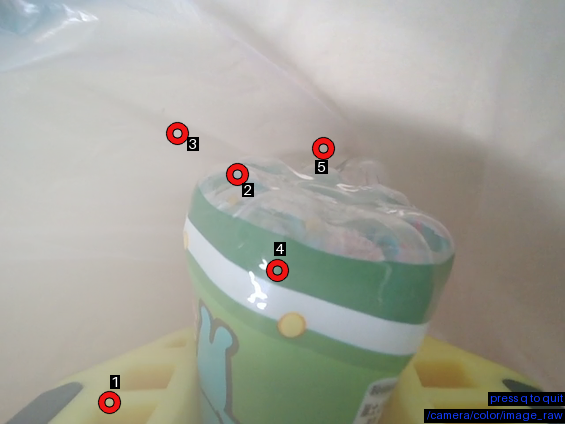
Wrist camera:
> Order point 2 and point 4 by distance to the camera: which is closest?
point 4
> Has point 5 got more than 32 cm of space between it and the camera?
No
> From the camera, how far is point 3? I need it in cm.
12.4
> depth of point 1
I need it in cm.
5.7
